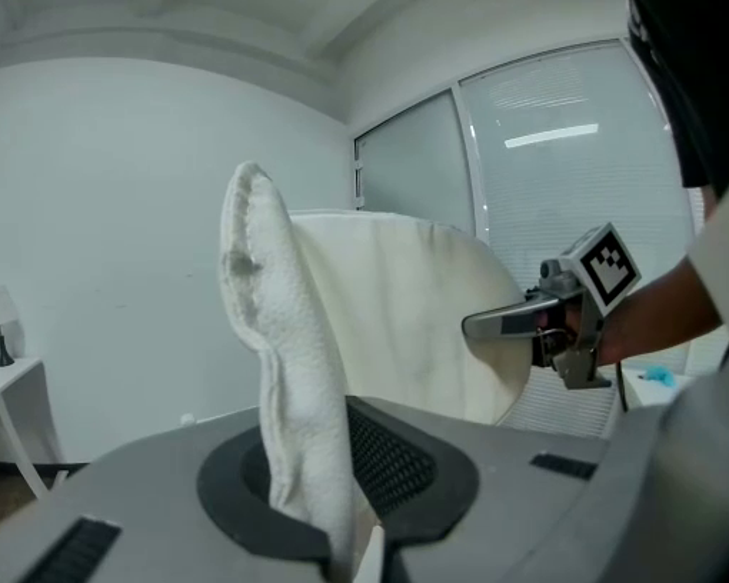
does the spot at pixel (353,165) sit further than 90 inches away from the lens
Nope.
Say how far the spot at pixel (142,302) is from the spot at pixel (348,113). [inches] Digits only.
90.0
What's the distance to the spot at pixel (348,113) from the camera position? [inches] Digits only.
68.5
Estimate how far from the lens the spot at pixel (165,269) is. [inches] Digits only.
34.1
I'd like the distance from the camera to the spot at pixel (142,302). [inches] Digits only.
30.8
